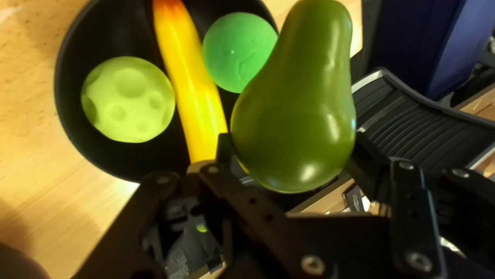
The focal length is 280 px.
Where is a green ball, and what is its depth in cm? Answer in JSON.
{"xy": [236, 50], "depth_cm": 20.5}
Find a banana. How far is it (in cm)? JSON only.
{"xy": [195, 85], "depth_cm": 22.5}
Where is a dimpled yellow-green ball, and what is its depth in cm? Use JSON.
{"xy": [127, 101], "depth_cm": 19.2}
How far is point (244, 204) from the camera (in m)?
0.091
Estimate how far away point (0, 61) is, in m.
0.192
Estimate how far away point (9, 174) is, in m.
0.238
